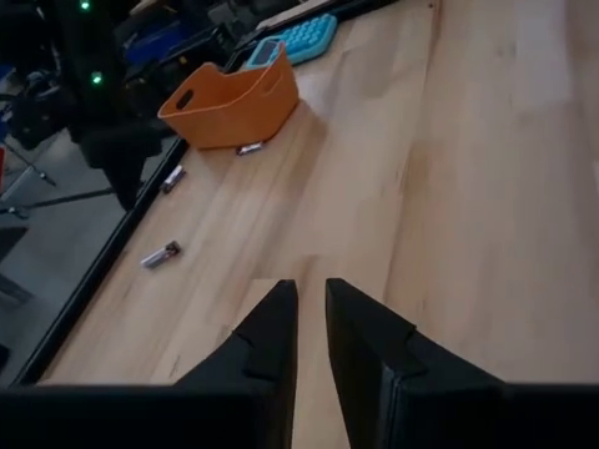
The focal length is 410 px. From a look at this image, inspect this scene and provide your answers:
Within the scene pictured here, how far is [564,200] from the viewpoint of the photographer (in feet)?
0.997

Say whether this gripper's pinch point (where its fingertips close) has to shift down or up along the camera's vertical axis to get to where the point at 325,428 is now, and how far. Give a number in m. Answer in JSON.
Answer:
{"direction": "down", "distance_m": 0.116}

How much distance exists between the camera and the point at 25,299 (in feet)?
7.719

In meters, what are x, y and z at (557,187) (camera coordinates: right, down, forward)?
(0.191, -0.027, 0.313)

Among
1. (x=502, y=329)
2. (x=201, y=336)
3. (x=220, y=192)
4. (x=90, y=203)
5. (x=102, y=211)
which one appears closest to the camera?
(x=502, y=329)

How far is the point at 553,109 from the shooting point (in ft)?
1.203

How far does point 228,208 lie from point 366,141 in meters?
0.181

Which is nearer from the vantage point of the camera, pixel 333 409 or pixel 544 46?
pixel 333 409

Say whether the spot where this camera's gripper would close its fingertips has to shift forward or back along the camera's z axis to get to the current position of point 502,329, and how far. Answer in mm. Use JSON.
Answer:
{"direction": "forward", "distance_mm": 154}

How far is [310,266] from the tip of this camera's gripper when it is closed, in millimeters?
263

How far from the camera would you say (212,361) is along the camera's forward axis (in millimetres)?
63

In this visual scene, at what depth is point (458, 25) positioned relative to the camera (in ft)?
1.740

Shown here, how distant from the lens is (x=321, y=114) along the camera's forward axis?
21.30 inches

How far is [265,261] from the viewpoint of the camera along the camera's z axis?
404 millimetres

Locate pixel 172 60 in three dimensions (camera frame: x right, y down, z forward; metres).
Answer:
(-0.815, -1.054, 2.537)

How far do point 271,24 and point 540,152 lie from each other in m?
0.677

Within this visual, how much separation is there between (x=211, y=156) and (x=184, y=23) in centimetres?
286.6

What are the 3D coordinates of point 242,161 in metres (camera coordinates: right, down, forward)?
(-0.079, -0.087, 0.554)

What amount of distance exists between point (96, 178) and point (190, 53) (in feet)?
4.426

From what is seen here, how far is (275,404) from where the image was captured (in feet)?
0.175

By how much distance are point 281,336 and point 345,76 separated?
56.1 centimetres

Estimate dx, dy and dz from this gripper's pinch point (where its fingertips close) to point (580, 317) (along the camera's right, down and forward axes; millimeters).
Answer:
(164, 35, 139)

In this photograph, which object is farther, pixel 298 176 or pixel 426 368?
pixel 298 176

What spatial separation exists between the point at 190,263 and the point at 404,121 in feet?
0.940

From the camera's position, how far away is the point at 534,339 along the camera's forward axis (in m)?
0.251

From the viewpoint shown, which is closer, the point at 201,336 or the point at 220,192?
the point at 201,336

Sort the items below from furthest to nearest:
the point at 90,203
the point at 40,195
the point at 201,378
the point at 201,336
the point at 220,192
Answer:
1. the point at 40,195
2. the point at 90,203
3. the point at 220,192
4. the point at 201,336
5. the point at 201,378
